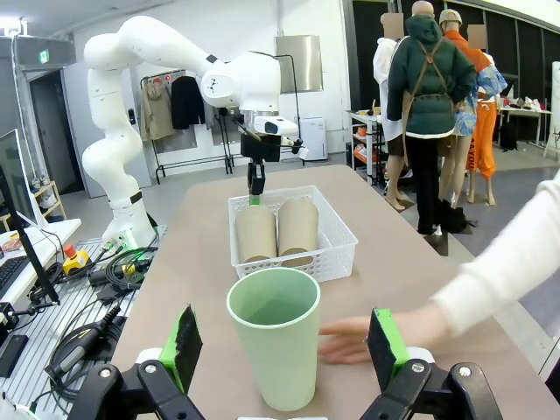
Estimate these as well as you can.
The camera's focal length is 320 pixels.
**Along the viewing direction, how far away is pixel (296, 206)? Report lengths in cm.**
61 cm

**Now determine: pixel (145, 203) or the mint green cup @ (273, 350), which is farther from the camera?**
pixel (145, 203)

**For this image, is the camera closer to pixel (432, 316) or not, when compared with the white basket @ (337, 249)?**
yes

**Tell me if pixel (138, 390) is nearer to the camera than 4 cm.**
no

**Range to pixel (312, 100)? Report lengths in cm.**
391 cm

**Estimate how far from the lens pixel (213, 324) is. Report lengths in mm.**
482 mm

